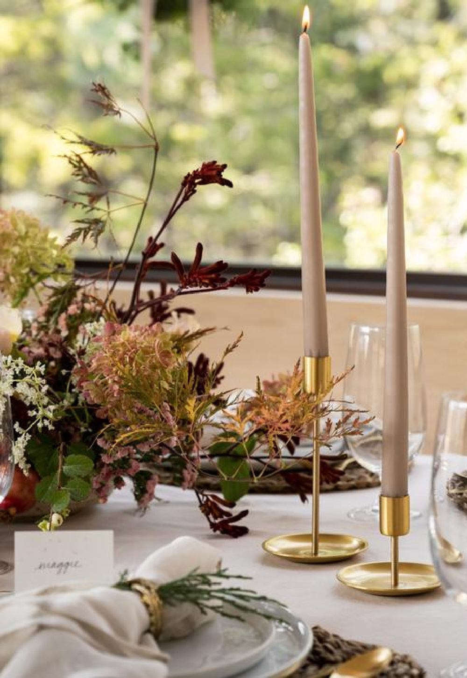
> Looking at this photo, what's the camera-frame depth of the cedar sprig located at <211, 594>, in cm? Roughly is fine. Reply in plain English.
The z-distance from the camera to the cedar sprig located at <211, 594> is 112 centimeters.
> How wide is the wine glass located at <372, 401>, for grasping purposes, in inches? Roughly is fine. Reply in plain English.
Edge to edge, the wine glass located at <372, 401> spans 3 inches.
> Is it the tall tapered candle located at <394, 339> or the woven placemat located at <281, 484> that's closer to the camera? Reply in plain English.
Measured from the camera, the closer of the tall tapered candle located at <394, 339> and the woven placemat located at <281, 484> is the tall tapered candle.
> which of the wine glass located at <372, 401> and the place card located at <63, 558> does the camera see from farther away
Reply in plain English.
Of the wine glass located at <372, 401> and the place card located at <63, 558>, the more remote from the camera is the wine glass.
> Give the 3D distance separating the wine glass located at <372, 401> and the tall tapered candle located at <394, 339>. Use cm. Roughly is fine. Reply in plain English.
The wine glass located at <372, 401> and the tall tapered candle located at <394, 339> are 21 centimeters apart.
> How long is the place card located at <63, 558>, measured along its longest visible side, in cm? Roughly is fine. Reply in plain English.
Taking its longest dimension, the place card located at <63, 558> measures about 8 centimeters.
